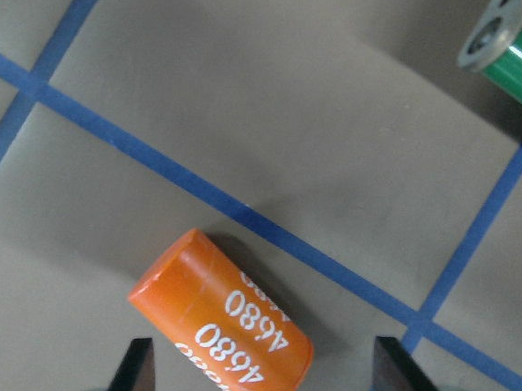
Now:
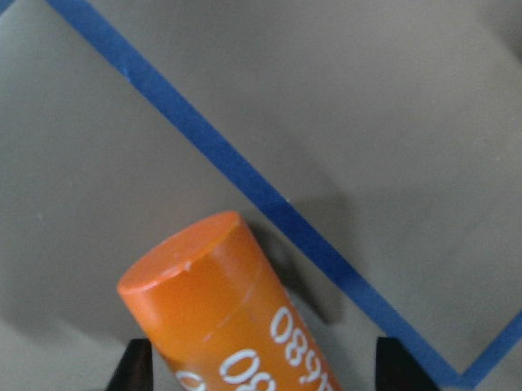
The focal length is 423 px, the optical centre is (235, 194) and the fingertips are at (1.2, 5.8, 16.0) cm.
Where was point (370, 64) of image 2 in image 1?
[285, 92]
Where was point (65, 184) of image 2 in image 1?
[88, 228]
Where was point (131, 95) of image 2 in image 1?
[119, 156]
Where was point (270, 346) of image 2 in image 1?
[227, 319]
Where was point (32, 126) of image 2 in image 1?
[58, 192]
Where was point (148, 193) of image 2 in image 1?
[145, 221]
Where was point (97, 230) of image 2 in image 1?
[115, 256]
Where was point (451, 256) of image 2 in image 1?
[384, 220]
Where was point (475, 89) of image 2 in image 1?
[370, 91]
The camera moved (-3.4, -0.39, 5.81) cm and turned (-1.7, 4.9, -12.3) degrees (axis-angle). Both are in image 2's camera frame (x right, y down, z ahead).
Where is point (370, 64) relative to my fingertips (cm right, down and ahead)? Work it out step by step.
Same point in image 1: (285, 92)
Lens distortion: small
Without the rotation = (285, 92) rotated by (1.7, -4.9, 12.3) degrees = (271, 89)
Shift in x = 271 − 370 = -99 px
Pixels from centre = 271 − 235 = 36 px
Depth = (focal length × move right − pixels from centre × move ahead) / shift = (423 × (-3.4) − 36 × 5.81) / (-99) = (-1438.2 − 209.16) / (-99) = -1647.36 / (-99) = 16.6 cm
Right of the camera = (x − centre x) × depth / focal length = (370 − 235) × 16.6 / 423 = 5.3 cm
Down from the camera = (y − centre y) × depth / focal length = (64 − 194) × 16.6 / 423 = -5.1 cm
Offset = (right, down, depth) − fingertips = (5.3, -5.1, 16.6) − (1.2, 5.8, 16.0) = (4.1, -10.9, 0.6) cm
Between the fingers? no
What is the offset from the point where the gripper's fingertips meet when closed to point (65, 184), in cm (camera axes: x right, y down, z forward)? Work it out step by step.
Same point in image 1: (88, 228)
Lens distortion: small
Without the rotation = (88, 228) rotated by (1.7, -4.9, 12.3) degrees = (44, 179)
Shift in x = 44 − 65 = -21 px
Pixels from centre = 44 − 235 = -191 px
Depth = (focal length × move right − pixels from centre × move ahead) / shift = (423 × (-3.4) − (-191) × 5.81) / (-21) = (-1438.2 − (-1109.71)) / (-21) = -328.49 / (-21) = 15.6 cm
Right of the camera = (x − centre x) × depth / focal length = (65 − 235) × 15.6 / 423 = -6.3 cm
Down from the camera = (y − centre y) × depth / focal length = (184 − 194) × 15.6 / 423 = -0.4 cm
Offset = (right, down, depth) − fingertips = (-6.3, -0.4, 15.6) − (1.2, 5.8, 16.0) = (-7.5, -6.2, -0.4) cm
Between the fingers? no
